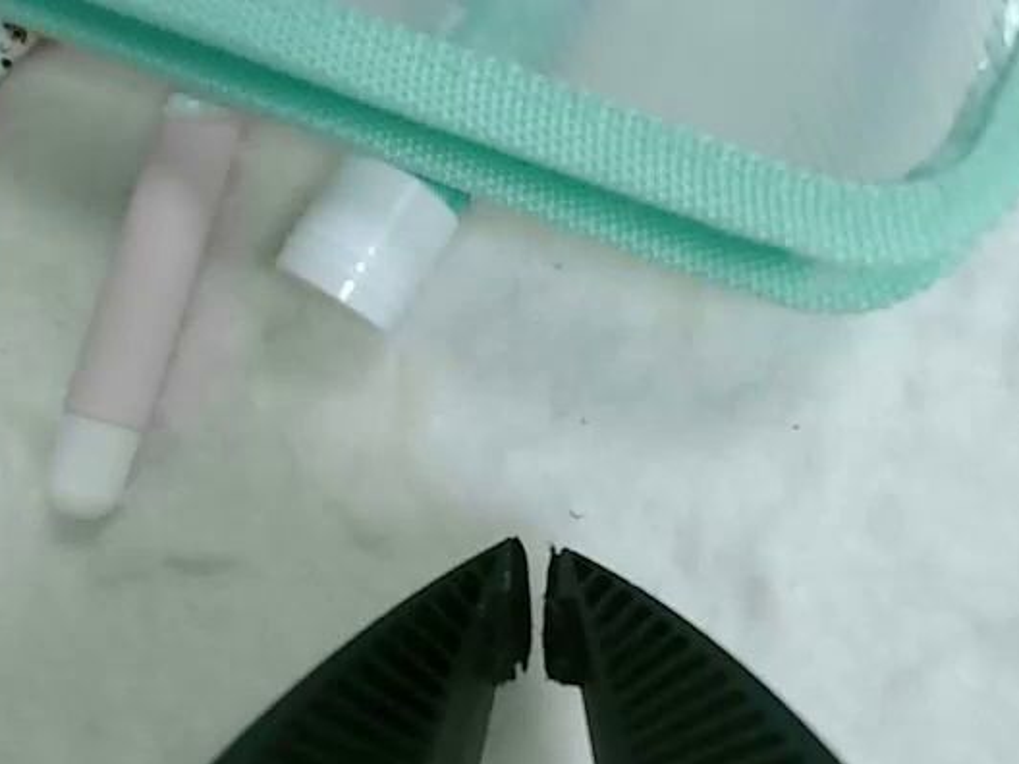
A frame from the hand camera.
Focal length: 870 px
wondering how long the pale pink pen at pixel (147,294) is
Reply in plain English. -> around 0.077 m
